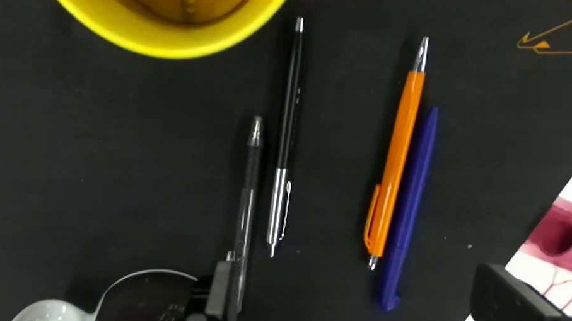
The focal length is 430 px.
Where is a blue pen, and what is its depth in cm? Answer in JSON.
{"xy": [410, 192], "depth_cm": 26.0}
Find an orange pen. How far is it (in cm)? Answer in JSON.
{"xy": [382, 206], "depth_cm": 26.0}
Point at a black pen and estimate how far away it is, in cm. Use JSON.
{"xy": [281, 191], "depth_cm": 25.3}
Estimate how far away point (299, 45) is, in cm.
21.8
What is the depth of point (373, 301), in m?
0.306
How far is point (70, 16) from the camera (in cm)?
20.7
